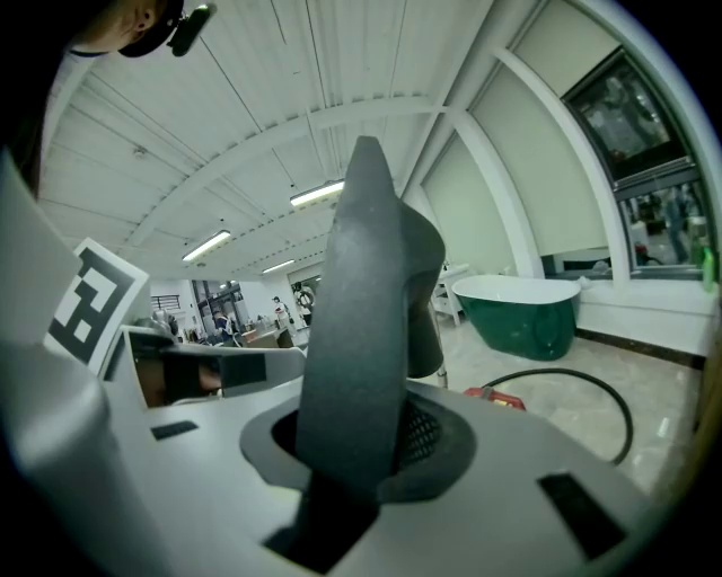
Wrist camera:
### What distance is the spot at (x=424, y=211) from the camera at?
About 294 cm.

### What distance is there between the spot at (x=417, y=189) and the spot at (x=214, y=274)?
Somewhere around 530 cm.

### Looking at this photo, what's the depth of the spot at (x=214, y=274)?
It's 373 cm away.

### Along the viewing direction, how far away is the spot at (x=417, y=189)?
Roughly 290 cm.

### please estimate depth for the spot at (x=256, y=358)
Around 10 cm.

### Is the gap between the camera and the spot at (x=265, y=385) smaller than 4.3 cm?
nope

